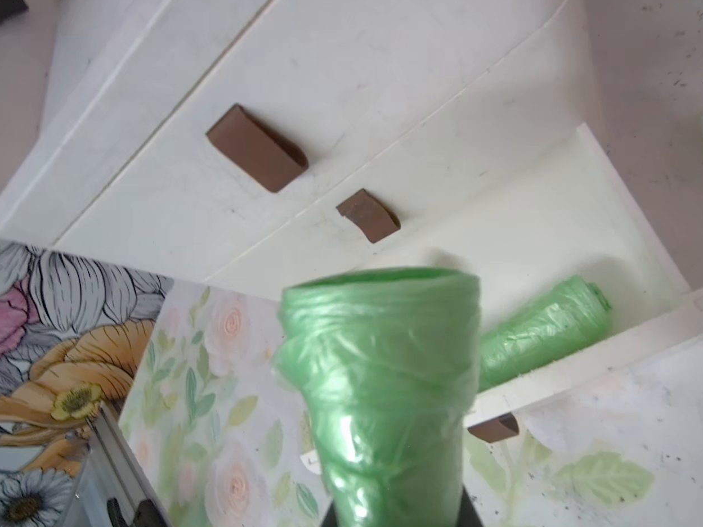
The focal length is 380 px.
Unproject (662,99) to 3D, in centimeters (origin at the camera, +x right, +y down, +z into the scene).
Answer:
(21.5, -10.6, 23.9)

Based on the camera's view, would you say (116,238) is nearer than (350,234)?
Yes

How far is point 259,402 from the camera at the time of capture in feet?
1.411

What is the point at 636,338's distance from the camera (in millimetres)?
161

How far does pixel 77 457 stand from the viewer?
0.660 meters

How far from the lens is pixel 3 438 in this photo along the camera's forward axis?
58.8 cm

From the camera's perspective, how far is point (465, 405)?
0.067m

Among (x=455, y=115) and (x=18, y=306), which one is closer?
(x=455, y=115)

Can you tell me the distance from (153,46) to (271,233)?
11.1 cm

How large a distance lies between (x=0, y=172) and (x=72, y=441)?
1.964ft

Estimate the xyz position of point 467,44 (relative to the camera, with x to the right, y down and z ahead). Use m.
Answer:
(0.047, -0.081, 0.147)

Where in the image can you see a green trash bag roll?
(383, 379)

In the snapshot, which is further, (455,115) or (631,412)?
(631,412)

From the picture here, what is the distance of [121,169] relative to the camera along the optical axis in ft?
0.565

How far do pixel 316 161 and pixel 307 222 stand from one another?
0.159 ft

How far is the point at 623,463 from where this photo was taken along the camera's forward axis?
20.9 cm

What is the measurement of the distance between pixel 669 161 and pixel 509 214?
107 millimetres

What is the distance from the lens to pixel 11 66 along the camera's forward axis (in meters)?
0.235
